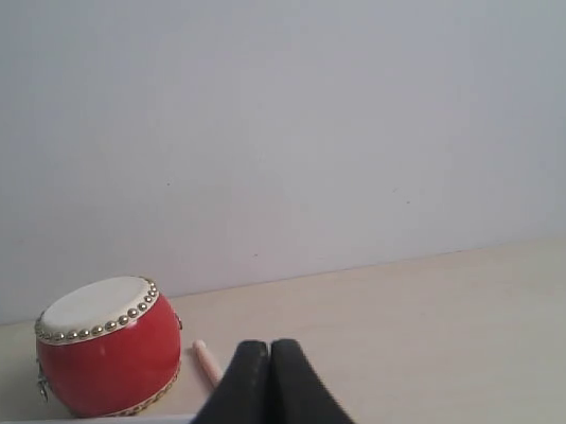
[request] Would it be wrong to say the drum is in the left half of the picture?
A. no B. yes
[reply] A. no
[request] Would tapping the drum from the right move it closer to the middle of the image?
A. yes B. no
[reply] B. no
